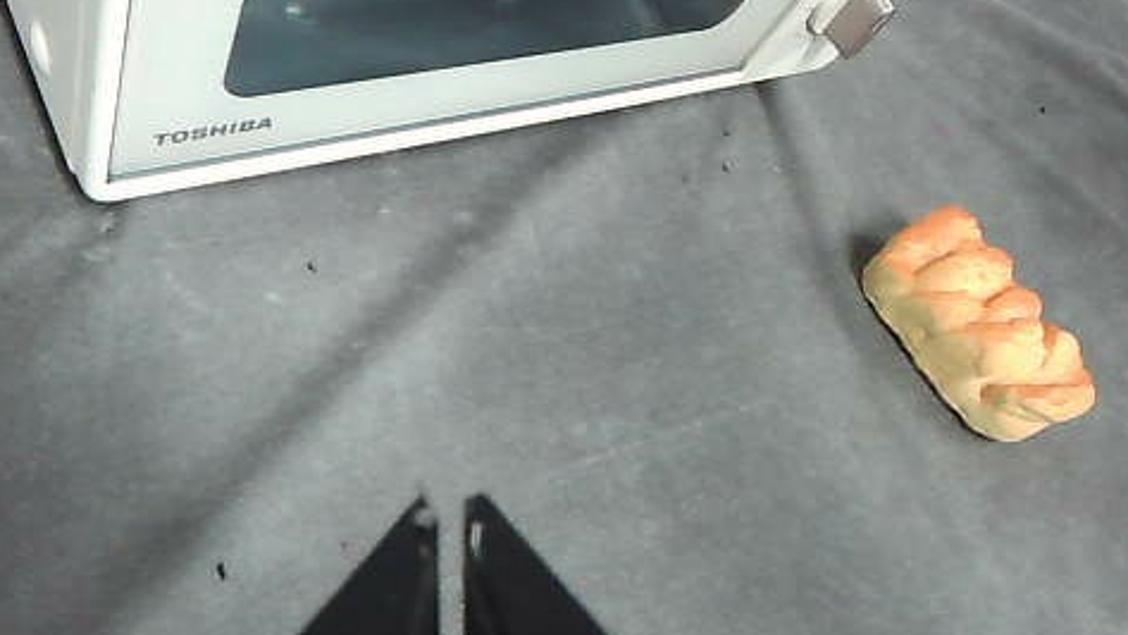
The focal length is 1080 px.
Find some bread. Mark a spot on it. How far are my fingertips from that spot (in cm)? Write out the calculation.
Where the fingertips would meet: at (451, 490), depth ~ 13.3 cm
Bread: at (1009, 371), depth ~ 45.1 cm
Ahead = object depth - fingertip depth = 45.1 - 13.3 = 31.8 cm
Right of the fingertips ~ 23.1 cm
Down from the fingertips ~ 1.5 cm
Straight-line distance = sqrt(ahead**2 + right**2 + down**2) = sqrt(31.8**2 + 23.1**2 + 1.5**2) = 39.3 cm
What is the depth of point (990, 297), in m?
0.469
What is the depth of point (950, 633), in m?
0.425
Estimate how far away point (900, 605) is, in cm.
42.4
